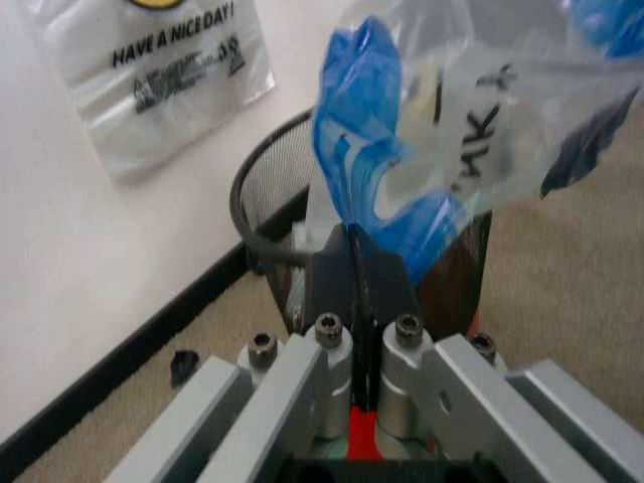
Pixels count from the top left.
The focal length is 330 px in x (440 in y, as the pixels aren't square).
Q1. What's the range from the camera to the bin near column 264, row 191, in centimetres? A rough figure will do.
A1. 34cm.

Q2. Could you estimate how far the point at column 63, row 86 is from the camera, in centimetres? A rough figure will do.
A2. 41cm.

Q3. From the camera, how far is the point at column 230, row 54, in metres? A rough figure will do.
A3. 0.53m.

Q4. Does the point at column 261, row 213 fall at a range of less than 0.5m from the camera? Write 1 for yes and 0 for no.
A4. 1

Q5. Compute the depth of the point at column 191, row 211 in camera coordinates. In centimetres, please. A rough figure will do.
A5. 56cm.

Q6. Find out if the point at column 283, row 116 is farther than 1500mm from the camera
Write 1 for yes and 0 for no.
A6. 0

